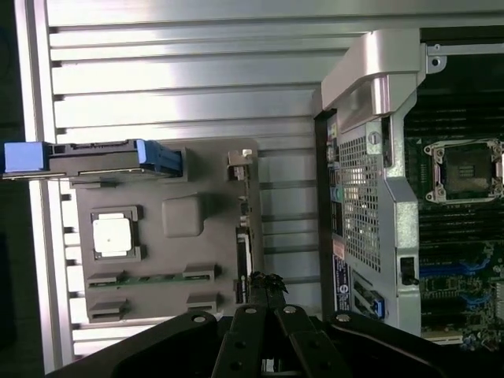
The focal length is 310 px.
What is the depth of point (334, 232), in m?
0.360
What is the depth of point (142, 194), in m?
0.368
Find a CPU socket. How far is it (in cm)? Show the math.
Pixel: (466, 165)
Endpoints: (463, 140), (465, 202)
Span in pixels = sqrt((465 - 463)^2 + (202 - 140)^2) = 62 px
True span ≈ 7.4 cm
Distance from the camera = focal length * true span / span in pixels = 310 * 7.4 / 62 = 37.0 cm
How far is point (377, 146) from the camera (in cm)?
22.8
